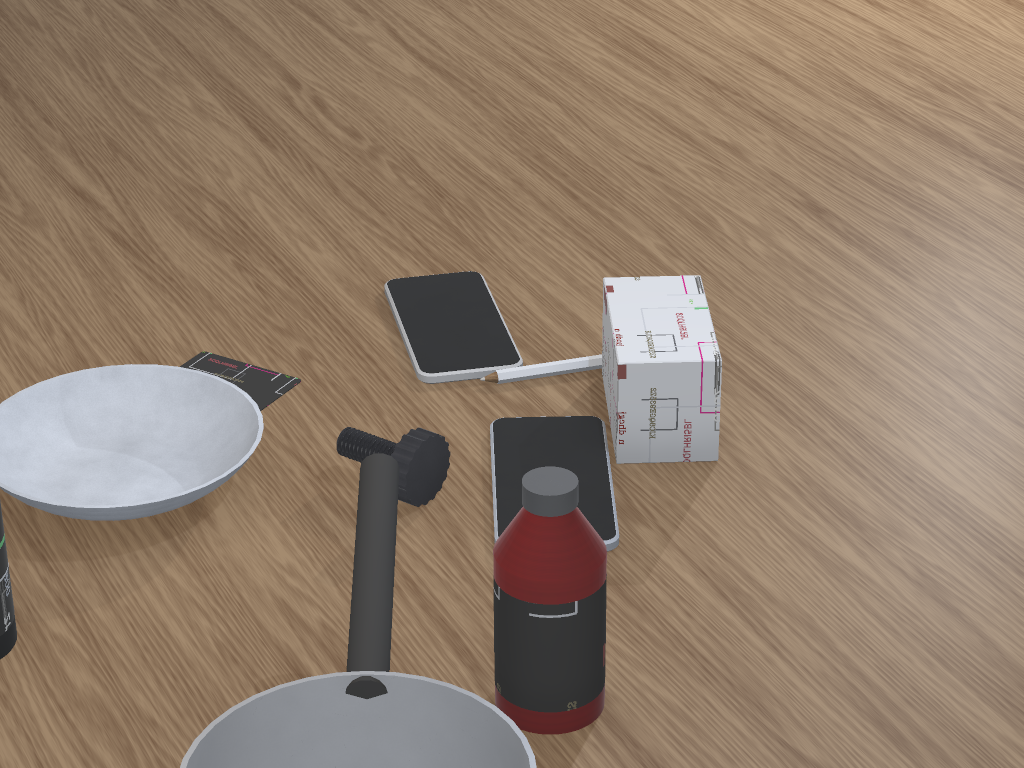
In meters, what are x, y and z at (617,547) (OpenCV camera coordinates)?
(0.065, 0.101, 1.483)

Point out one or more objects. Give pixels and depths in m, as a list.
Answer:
- phone (451,326): 1.725 m
- bolt (412,456): 1.500 m

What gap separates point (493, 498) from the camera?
1521mm

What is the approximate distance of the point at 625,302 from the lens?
1609 millimetres

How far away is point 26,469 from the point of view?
155.1 centimetres

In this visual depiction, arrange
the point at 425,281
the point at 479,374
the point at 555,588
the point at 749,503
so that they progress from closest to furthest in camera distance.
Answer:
the point at 555,588 < the point at 749,503 < the point at 479,374 < the point at 425,281

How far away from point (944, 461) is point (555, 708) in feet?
1.275

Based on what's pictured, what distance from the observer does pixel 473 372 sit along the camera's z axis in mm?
1669

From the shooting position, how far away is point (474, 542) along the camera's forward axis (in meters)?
1.489

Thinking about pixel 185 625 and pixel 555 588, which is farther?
pixel 185 625

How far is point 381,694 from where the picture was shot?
1.211 metres

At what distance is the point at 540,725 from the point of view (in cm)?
131.5

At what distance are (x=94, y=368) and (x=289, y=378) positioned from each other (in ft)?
0.455

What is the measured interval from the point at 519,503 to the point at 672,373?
0.427 ft

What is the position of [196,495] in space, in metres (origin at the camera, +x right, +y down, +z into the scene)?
(-0.194, 0.069, 1.485)

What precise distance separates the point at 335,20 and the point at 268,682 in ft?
3.514

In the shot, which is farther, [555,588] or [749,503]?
[749,503]

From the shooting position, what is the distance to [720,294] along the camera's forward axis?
1.785 metres
